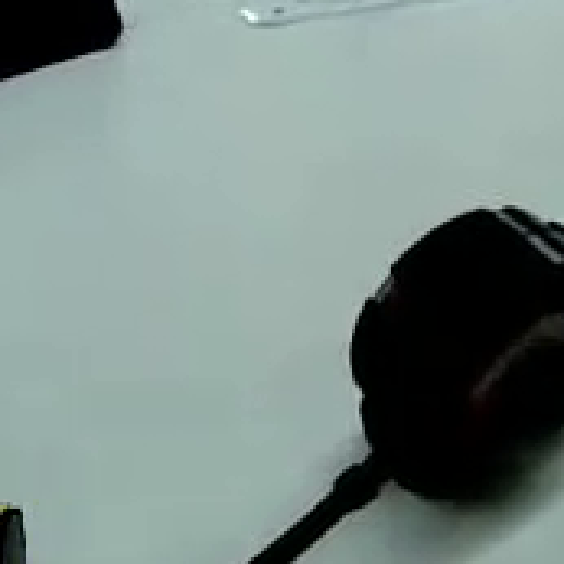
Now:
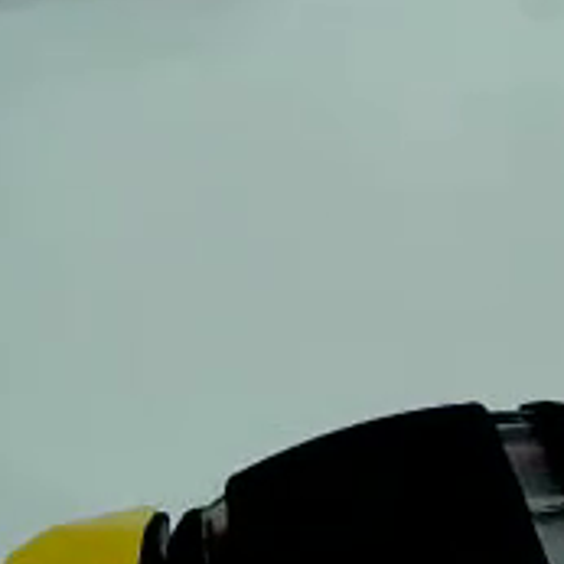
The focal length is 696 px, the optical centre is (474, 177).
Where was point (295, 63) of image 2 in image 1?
[226, 118]
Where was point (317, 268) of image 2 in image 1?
[315, 242]
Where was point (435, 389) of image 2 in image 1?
hidden
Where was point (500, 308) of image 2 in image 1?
hidden
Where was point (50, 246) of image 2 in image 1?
[118, 274]
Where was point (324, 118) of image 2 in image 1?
[268, 152]
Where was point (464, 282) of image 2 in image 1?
[410, 229]
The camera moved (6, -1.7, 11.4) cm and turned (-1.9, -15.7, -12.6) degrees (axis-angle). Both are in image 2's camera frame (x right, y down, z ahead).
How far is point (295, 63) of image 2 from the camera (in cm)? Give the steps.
Match in image 1: (226, 118)
Lens distortion: too large to triangulate
Estimated depth ≈ 31.8 cm
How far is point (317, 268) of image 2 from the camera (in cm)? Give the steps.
Match in image 1: (315, 242)
Lens distortion: small
Corrected for the turn = (315, 242) rotated by (1.9, 15.7, 12.6) degrees = (500, 203)
Disparity in x = 500 - 317 = 183 px
Pixels from centre = 500 - 474 = 26 px
Depth = (focal length · move right - pixels from centre · move ahead) / disparity = (696 · 6 - 26 · 11.4) / 183 = (4176 - 296.4) / 183 = 3879.6 / 183 = 21.2 cm
